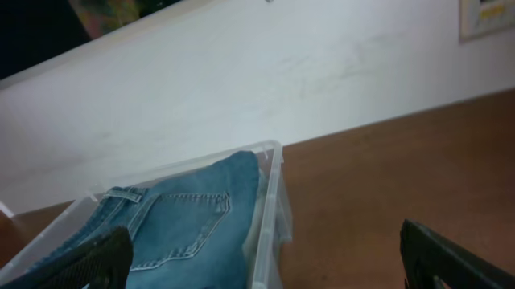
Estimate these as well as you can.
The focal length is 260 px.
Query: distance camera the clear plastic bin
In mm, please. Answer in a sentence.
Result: The distance between the lens and the clear plastic bin is 457mm.
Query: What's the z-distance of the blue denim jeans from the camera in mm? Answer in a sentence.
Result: The blue denim jeans appears at a camera distance of 326mm.
